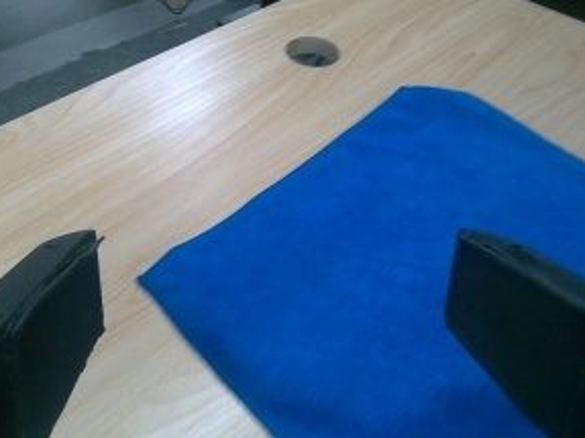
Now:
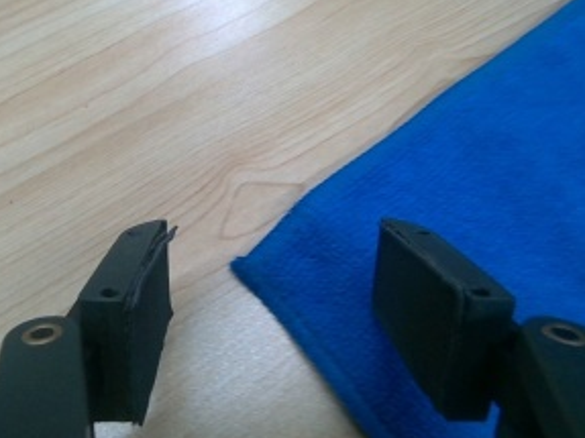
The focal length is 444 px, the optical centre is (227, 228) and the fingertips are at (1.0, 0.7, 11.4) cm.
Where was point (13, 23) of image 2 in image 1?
[19, 183]
